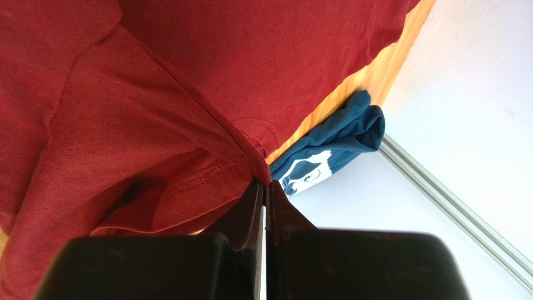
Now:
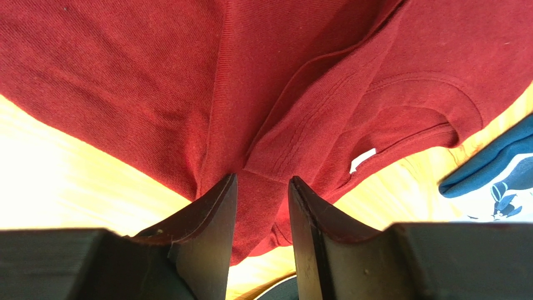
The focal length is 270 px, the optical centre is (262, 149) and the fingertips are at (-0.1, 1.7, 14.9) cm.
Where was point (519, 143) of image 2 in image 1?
[296, 153]
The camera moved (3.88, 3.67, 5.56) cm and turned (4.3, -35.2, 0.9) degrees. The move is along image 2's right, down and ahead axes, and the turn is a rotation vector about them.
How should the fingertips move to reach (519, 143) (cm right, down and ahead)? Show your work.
In image 1: (296, 153)
Lens distortion: small
Without the rotation = (296, 153) rotated by (-4.3, 35.2, -0.9) degrees = (509, 177)
Disparity in y = 177 − 143 = 34 px
Pixels from centre = 177 − 149 = 28 px
Depth = (focal length × move down − pixels from centre × move ahead) / disparity = (270 × 3.67 − 28 × 5.56) / 34 = (990.9 − 155.68) / 34 = 835.22 / 34 = 24.6 cm
Right of the camera ≈ 23.8 cm
Down from the camera ≈ -0.6 cm
From the fingertips = (right, down, depth) − fingertips = (23.8, -0.6, 24.6) − (-0.1, 1.7, 14.9) = (23.9, -2.3, 9.7) cm
Between the fingers? no
